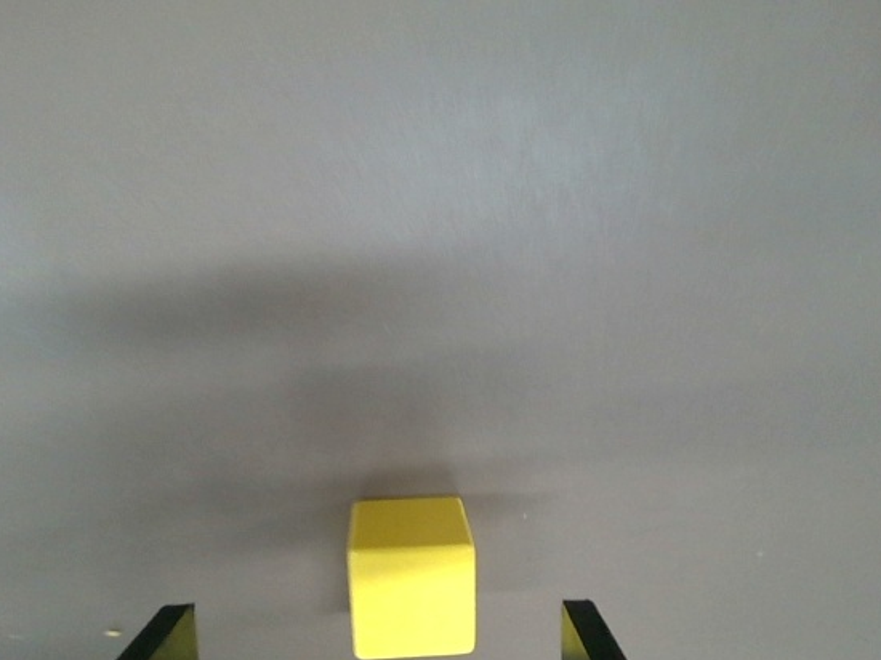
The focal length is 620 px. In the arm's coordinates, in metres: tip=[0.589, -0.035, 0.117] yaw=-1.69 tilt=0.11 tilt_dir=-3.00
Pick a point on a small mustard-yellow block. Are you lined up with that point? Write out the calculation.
Small mustard-yellow block: pixel (410, 545)
Spot straight below the gripper: (386, 462)
Error right in the picture ≈ 0.010 m
Error up in the picture ≈ -0.021 m
Picture right, in the arm's axes = (cos(yaw), sin(yaw)) = (cos(-1.69), sin(-1.69)) = (-0.119, -0.993)
Picture up, in the arm's axes = (-sin(yaw), cos(yaw)) = (0.993, -0.119)
Move = error right × picture right + error up × picture up = 0.010 × (-0.119, -0.993) + (-0.021) × (0.993, -0.119) = (-0.022, -0.007) m
New position = tip + move = (0.589, -0.035) + (-0.022, -0.007) = (0.567, -0.042) m
Length of the move = √((-0.022)² + (-0.007)²) = 0.023 m
Lined up (within 0.02 m)? 0.023 ≥ 0.02, so no
